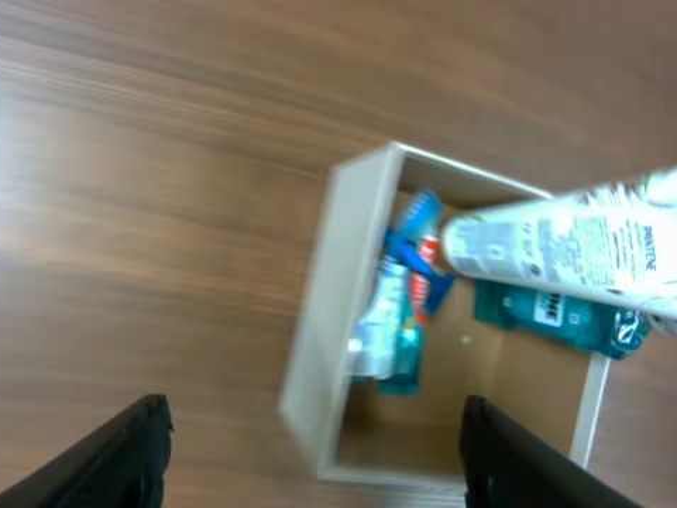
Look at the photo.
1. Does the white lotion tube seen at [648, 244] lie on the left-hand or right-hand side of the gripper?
right
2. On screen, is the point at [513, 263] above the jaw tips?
yes
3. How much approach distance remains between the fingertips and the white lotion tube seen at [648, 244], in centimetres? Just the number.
12.0
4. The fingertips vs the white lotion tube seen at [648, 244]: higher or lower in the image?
lower
